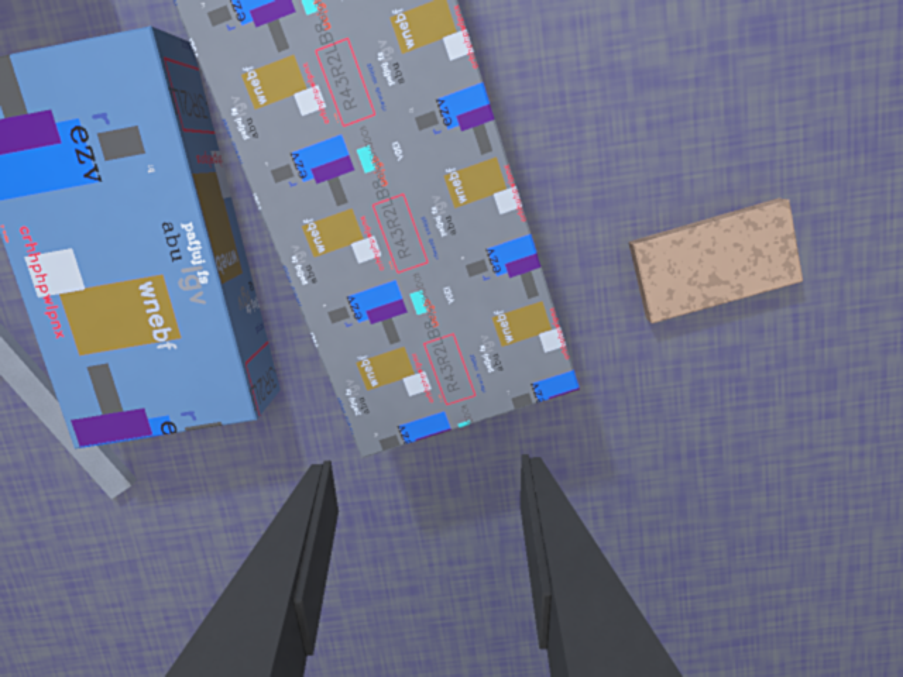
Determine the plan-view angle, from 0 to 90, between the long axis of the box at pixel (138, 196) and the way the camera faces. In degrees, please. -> 14°
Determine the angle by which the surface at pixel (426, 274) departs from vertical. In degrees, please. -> 90°
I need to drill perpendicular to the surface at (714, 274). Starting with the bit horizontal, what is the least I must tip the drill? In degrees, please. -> 90°
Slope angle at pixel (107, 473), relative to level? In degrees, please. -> 1°
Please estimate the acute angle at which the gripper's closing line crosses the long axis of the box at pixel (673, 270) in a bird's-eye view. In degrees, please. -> 15°
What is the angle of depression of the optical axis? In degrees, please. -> 75°
